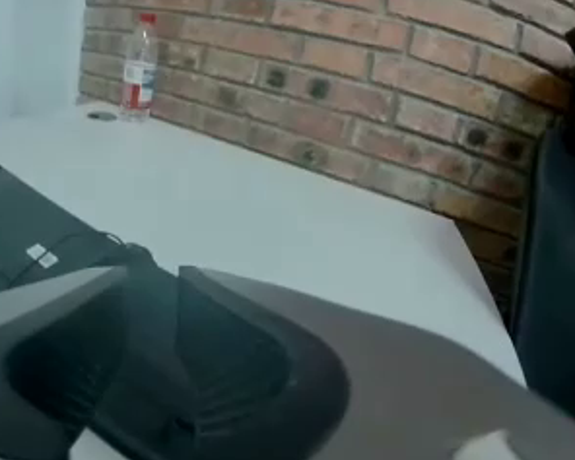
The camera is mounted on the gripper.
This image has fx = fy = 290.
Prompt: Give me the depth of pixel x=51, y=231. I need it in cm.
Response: Close to 19.7 cm.

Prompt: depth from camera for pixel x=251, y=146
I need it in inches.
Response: The camera is 22.2 in from pixel x=251, y=146.

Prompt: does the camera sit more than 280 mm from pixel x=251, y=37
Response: Yes

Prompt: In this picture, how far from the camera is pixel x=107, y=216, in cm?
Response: About 28.0 cm.

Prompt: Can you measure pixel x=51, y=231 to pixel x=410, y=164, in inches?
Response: Roughly 21.4 in in a straight line.

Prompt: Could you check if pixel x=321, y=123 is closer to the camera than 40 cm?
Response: No

